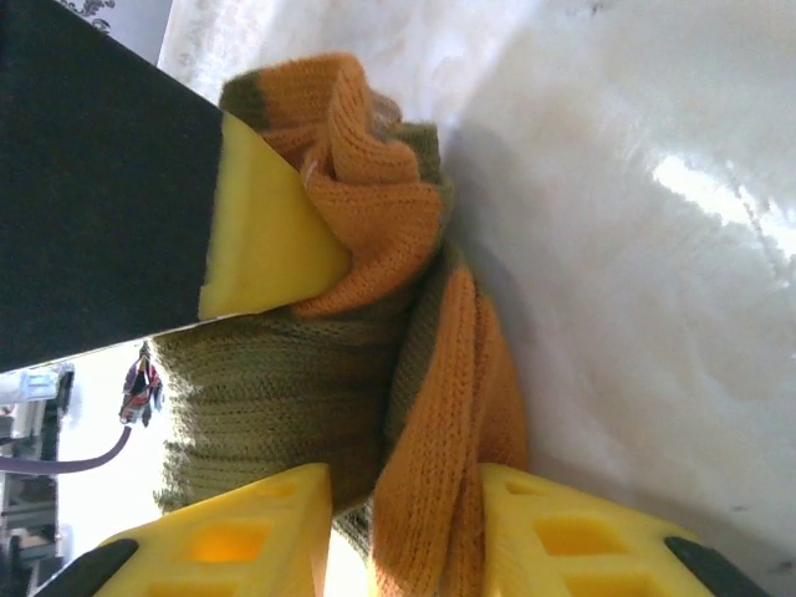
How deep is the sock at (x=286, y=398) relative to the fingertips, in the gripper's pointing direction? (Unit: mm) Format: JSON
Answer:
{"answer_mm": 7}
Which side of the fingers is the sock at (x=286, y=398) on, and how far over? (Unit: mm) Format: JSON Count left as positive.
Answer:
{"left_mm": 22}
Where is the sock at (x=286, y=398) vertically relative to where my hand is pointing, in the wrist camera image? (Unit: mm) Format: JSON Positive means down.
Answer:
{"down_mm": -16}
